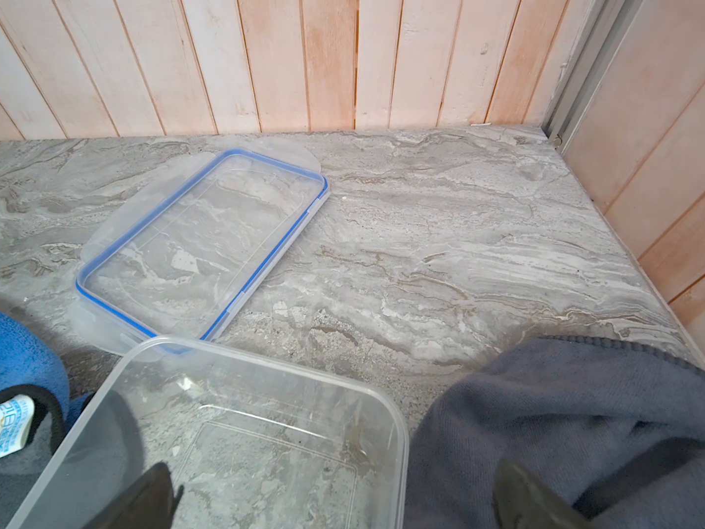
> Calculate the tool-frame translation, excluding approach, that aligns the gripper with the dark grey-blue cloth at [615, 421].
Right by 13.6 cm / down by 3.8 cm
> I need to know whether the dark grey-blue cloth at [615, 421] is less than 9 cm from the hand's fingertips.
No
